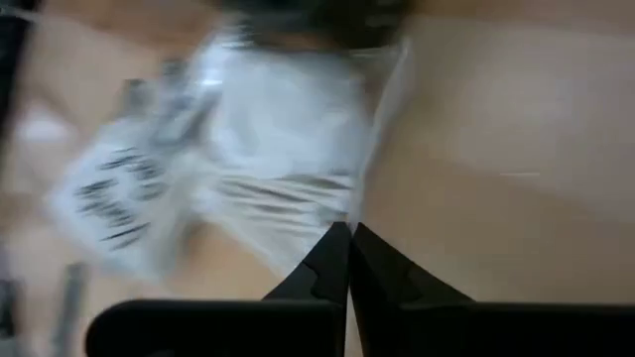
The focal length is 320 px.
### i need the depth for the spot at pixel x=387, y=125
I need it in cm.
12 cm

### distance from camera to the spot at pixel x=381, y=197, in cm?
12 cm

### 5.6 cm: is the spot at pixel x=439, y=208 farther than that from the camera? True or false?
true

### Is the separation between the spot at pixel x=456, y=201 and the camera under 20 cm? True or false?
true

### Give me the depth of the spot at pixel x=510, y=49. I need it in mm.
96 mm

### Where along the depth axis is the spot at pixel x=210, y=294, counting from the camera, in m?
0.16 m

